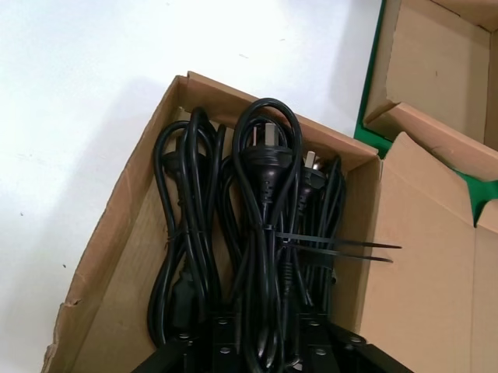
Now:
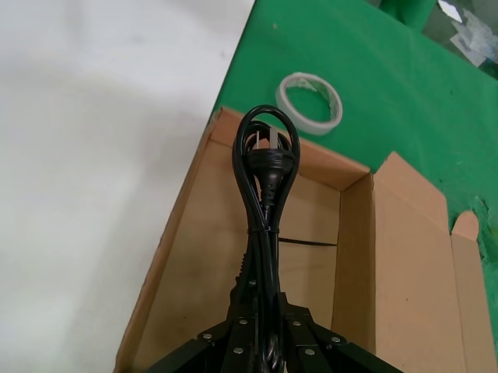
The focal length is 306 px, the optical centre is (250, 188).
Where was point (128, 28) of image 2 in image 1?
out of view
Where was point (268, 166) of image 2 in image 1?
moved
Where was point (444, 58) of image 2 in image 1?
out of view
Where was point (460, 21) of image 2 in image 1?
out of view
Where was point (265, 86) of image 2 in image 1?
out of view
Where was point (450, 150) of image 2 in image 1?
out of view
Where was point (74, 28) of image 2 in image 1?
out of view
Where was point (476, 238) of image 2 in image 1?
out of view
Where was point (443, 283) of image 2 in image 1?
out of view
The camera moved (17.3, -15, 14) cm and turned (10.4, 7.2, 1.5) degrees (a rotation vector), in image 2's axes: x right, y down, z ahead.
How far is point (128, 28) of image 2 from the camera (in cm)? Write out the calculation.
Same point in image 1: out of view, so can't triangulate
Depth by eye ≈ 35.0 cm
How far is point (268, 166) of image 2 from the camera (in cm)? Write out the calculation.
Same point in image 1: it moved, so can't triangulate
Depth by eye ≈ 15.9 cm
